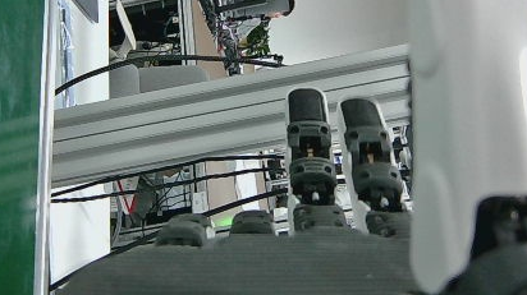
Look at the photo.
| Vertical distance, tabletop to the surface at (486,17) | 0.17 m. |
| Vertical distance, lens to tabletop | 0.15 m. |
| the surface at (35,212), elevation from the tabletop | 0.00 m. |
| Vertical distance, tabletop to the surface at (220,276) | 0.13 m. |
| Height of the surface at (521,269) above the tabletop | 0.17 m. |
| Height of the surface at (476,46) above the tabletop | 0.17 m. |
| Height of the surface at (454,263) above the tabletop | 0.16 m. |
